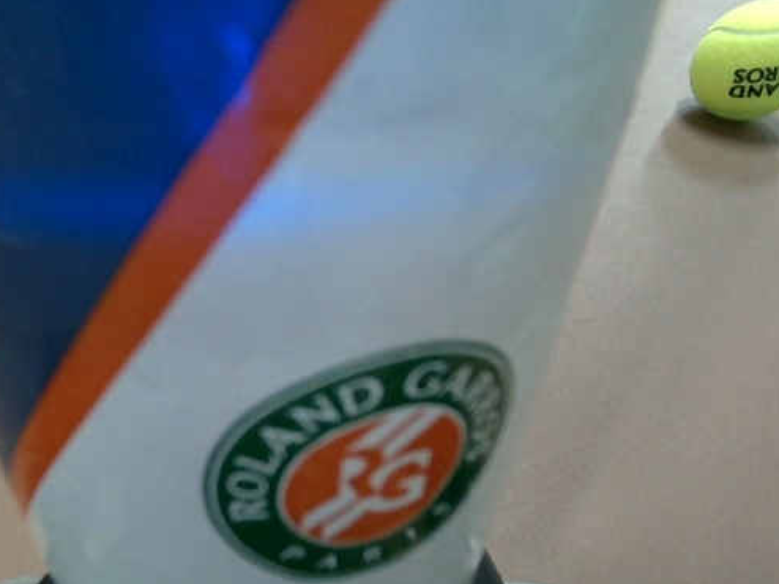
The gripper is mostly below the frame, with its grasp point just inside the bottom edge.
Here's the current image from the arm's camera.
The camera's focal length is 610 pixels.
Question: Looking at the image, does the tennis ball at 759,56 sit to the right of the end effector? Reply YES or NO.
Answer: YES

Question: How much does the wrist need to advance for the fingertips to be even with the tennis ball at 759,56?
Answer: 20.1 centimetres

